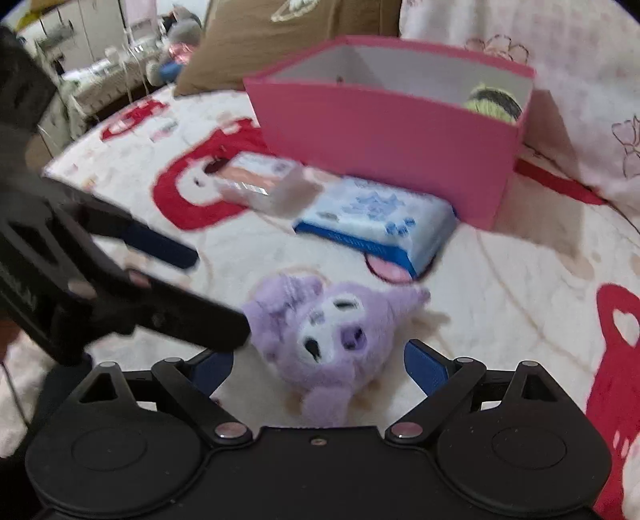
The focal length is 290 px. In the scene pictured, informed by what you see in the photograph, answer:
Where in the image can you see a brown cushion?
[248, 44]

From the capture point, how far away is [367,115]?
0.218 meters

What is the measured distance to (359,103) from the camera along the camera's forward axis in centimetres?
21.3

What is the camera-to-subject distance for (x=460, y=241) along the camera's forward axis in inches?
8.88

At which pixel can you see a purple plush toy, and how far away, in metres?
(332, 332), 0.159 metres

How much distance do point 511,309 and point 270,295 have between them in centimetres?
16.8

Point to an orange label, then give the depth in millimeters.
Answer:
(260, 184), 278 millimeters

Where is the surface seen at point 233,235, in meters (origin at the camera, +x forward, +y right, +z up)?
(0.278, -0.081, 0.041)

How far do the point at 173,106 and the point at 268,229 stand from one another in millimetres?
626

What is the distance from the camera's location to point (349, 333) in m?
0.159

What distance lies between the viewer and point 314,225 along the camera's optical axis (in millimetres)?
252

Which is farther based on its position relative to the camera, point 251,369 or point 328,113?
point 328,113

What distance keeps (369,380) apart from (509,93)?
1.112 ft

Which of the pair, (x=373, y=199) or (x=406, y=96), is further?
(x=373, y=199)

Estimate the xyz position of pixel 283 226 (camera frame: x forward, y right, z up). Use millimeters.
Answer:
(275, -33, 48)

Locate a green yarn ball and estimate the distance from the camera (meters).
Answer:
(494, 102), 0.226 meters

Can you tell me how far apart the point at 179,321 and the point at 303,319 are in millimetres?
83

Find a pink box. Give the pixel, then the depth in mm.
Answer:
(380, 136), 228 mm

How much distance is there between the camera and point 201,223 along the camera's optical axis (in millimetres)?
298

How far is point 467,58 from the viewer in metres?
0.259

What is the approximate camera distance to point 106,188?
41.1 cm
